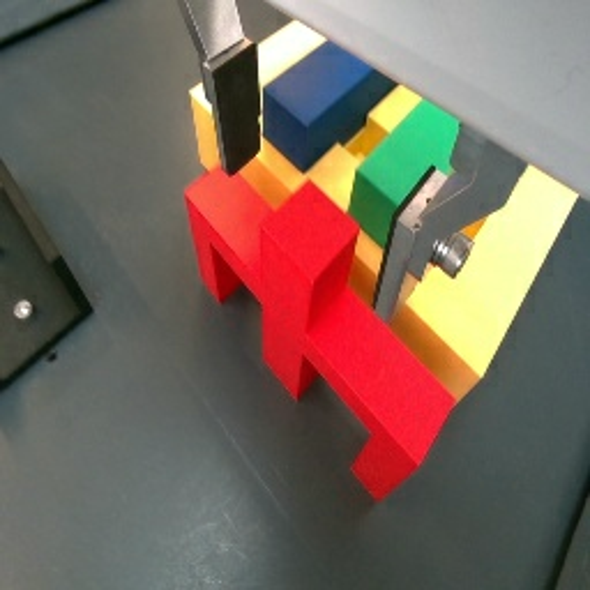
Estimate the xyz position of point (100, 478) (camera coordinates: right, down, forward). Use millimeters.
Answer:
(-105, 77, 199)

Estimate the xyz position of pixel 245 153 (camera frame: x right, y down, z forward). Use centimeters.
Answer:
(-2.2, -5.4, 18.1)

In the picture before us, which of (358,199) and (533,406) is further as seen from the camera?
(533,406)

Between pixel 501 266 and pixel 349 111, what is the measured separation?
11.6cm

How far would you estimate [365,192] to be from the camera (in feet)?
0.641

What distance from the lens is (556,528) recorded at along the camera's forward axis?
0.655 ft

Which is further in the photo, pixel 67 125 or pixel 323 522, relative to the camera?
pixel 67 125

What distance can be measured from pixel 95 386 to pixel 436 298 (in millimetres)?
205

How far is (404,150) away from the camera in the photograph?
200 mm

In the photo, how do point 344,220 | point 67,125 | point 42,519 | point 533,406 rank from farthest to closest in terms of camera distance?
point 67,125
point 533,406
point 42,519
point 344,220

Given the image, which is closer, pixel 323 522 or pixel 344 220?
pixel 344 220

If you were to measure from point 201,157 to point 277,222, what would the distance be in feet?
0.554

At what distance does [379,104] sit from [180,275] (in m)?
0.170

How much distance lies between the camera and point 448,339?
0.598ft

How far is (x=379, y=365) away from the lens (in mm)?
161

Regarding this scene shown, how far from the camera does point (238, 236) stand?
0.188 m

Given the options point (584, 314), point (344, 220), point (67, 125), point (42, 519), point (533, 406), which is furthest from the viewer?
point (67, 125)

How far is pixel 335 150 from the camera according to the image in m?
0.235

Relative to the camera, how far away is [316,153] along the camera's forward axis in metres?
0.226

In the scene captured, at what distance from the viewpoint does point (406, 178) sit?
191 mm

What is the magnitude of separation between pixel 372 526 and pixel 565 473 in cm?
12.1

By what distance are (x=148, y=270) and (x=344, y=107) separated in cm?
15.8

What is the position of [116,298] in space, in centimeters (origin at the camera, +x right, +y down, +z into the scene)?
(-11.8, 0.2, 24.6)
